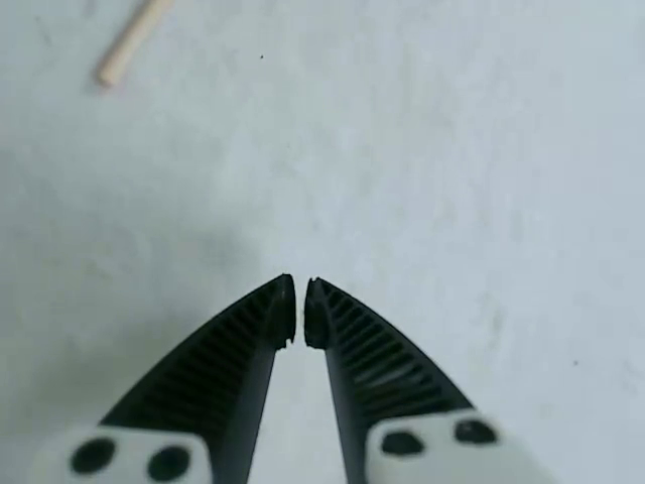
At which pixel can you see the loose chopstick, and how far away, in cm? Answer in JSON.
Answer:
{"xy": [129, 45], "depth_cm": 17.1}

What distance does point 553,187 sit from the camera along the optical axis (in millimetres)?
246

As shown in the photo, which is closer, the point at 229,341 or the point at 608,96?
the point at 229,341

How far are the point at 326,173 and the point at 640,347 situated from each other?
0.212 meters

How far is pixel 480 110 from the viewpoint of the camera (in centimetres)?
23.2

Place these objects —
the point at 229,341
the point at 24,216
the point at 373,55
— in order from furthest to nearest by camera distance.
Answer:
1. the point at 373,55
2. the point at 24,216
3. the point at 229,341

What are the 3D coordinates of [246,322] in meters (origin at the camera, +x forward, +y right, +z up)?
(0.115, -0.018, -0.022)

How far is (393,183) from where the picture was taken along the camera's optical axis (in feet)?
0.685

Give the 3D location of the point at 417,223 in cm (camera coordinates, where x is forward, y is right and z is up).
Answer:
(21.2, 4.7, 0.6)

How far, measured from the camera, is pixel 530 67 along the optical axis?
247mm

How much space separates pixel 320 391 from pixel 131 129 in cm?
12.6

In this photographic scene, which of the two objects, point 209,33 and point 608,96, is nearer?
point 209,33

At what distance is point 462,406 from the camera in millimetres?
88

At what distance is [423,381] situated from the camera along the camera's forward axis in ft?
0.310

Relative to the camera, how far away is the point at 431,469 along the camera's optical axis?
0.075 metres

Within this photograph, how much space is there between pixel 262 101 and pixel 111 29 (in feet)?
0.198

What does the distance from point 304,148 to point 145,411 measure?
131 millimetres

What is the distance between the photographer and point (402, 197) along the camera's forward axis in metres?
0.210
